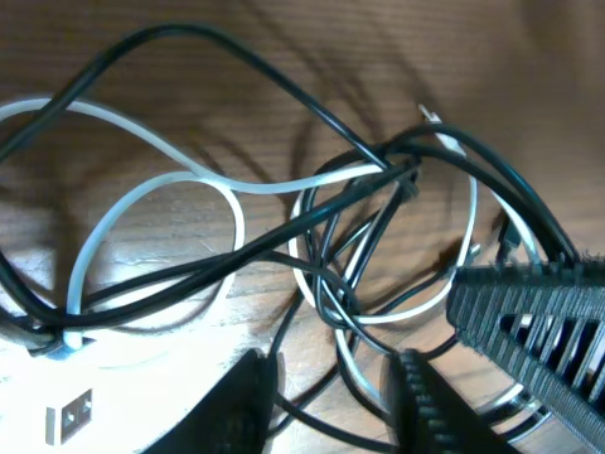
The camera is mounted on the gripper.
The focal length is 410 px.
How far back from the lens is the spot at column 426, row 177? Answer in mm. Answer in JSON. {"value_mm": 195}
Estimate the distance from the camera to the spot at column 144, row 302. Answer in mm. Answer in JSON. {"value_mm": 150}
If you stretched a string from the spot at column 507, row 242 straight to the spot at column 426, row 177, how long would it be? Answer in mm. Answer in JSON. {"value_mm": 64}
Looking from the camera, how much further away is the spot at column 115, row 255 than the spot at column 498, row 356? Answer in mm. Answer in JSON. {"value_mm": 35}
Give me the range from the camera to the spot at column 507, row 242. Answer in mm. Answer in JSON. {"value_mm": 215}
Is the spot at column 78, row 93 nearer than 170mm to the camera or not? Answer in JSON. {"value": true}
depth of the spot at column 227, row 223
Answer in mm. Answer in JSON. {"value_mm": 163}
